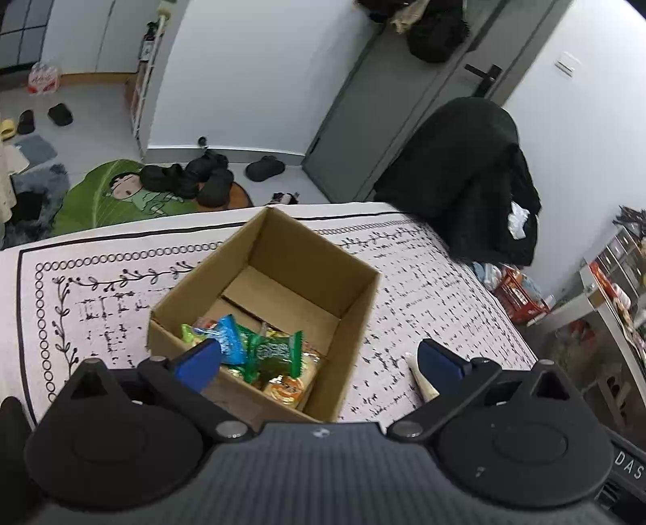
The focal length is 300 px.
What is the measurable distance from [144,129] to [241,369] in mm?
1336

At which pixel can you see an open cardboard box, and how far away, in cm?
[283,279], 38.7 cm

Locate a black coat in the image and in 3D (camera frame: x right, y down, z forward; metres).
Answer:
(464, 178), at (0.321, -0.201, 0.589)

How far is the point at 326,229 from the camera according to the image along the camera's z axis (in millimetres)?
524

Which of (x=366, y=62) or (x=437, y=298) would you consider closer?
(x=437, y=298)

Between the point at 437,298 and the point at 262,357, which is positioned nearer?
the point at 262,357

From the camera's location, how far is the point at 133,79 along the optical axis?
1426 mm

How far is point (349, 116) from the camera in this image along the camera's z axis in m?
1.438

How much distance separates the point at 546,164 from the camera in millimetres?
808

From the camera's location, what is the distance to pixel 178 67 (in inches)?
35.23

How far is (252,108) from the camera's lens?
1.251 m

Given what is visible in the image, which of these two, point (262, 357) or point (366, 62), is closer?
point (262, 357)

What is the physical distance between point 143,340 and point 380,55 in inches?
61.85

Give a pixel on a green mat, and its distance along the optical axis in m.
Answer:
[133, 194], 0.972 m

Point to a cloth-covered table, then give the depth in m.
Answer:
(424, 283), 0.542 m

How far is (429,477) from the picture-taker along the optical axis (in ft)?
0.144

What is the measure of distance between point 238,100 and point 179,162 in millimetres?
396

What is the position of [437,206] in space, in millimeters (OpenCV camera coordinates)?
(269, -145, 645)

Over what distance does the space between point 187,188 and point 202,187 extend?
73 mm

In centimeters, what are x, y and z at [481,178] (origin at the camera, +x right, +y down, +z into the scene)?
(36.7, -20.5, 58.9)

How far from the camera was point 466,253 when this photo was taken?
2.142 feet
